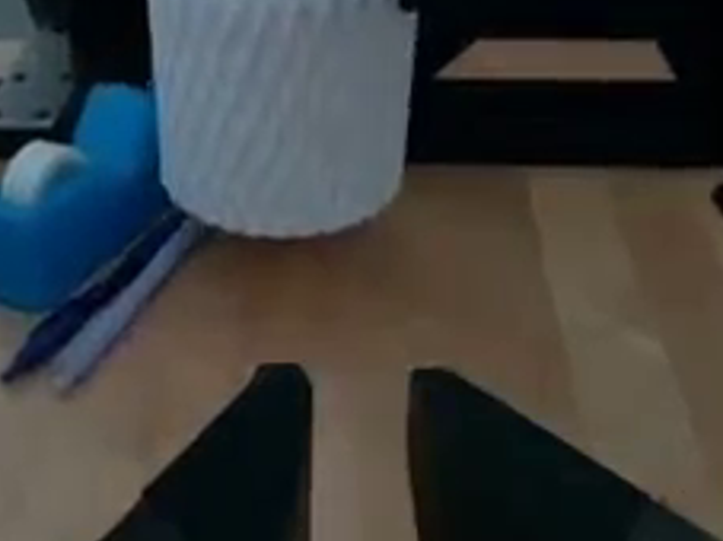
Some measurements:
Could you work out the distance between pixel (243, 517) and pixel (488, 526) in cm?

2.1 centimetres

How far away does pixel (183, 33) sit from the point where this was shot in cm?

43.4 centimetres

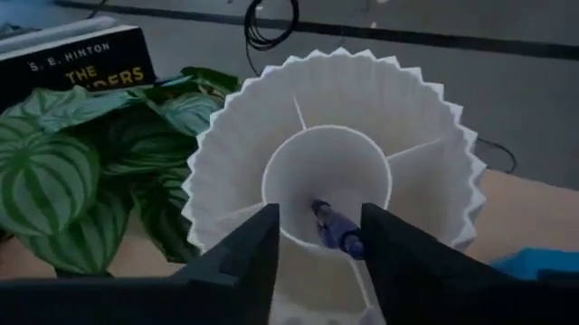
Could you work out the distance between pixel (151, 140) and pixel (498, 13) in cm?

155.8 centimetres

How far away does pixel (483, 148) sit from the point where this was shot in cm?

100.8 centimetres

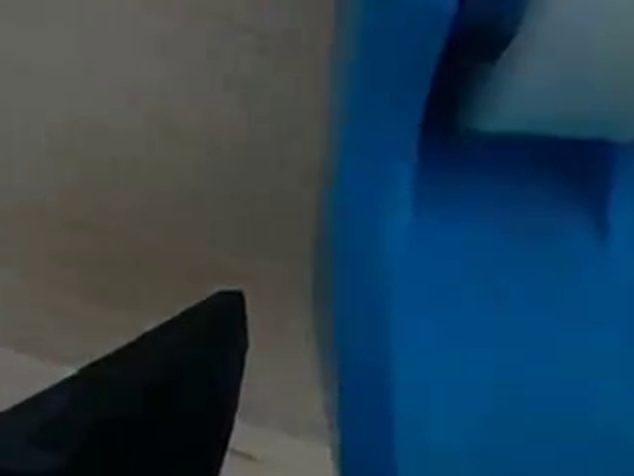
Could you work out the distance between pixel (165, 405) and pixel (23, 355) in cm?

22.0 centimetres

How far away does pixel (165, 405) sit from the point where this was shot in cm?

7.6 centimetres

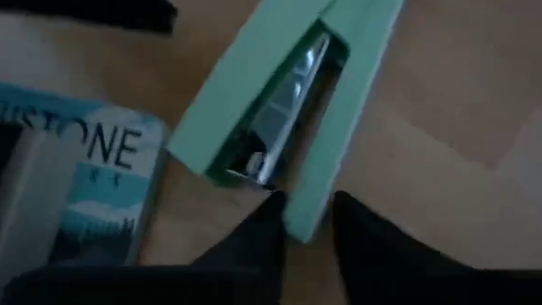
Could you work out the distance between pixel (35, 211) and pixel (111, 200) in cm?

2.1 centimetres

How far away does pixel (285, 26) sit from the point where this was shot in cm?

8.9 centimetres

